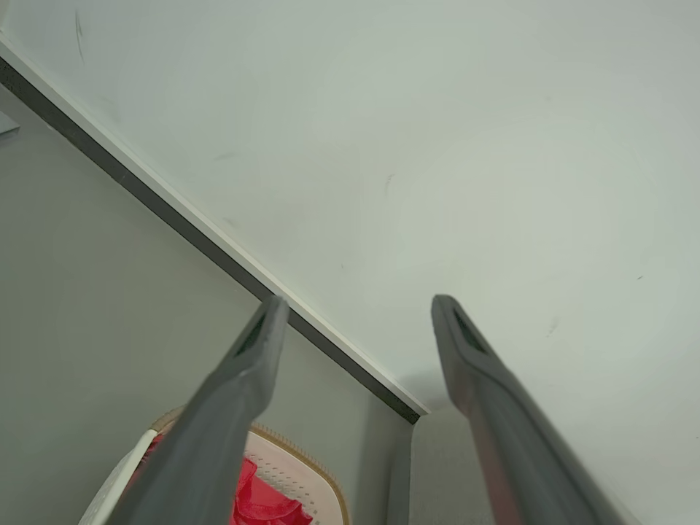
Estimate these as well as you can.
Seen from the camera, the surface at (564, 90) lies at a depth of 46.8 cm.
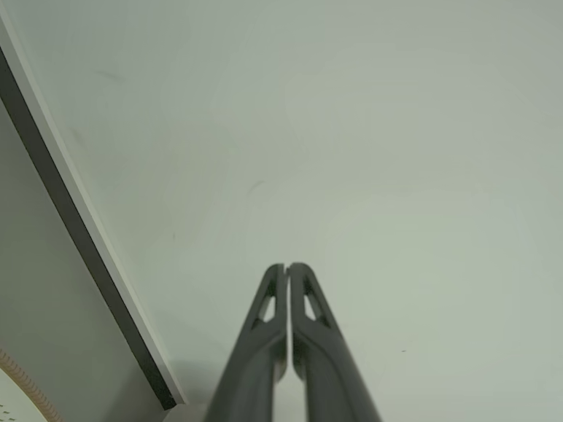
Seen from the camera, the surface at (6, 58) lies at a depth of 53.7 cm.
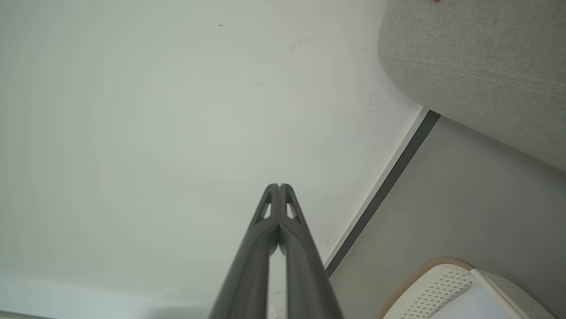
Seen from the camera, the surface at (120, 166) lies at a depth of 57.5 cm.
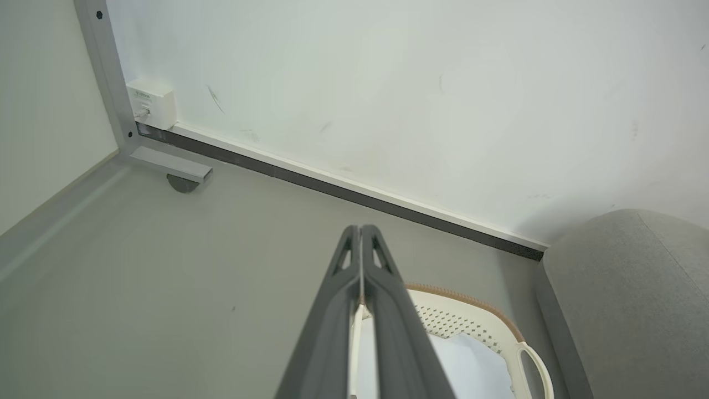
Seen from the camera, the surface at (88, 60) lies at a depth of 42.0 cm.
